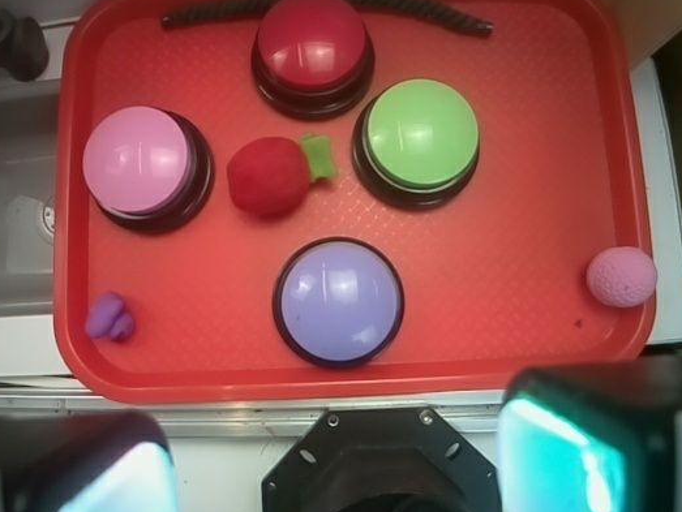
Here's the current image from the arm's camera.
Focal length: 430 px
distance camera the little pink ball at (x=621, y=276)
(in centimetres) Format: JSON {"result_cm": 26.5}
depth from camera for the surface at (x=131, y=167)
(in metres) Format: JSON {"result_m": 0.272}
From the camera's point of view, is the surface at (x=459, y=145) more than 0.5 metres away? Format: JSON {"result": false}
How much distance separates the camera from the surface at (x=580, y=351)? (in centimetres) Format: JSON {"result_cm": 28.8}
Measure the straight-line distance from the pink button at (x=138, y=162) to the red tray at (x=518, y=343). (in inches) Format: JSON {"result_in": 10.9}
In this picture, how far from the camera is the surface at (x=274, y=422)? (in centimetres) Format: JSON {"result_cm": 27.9}
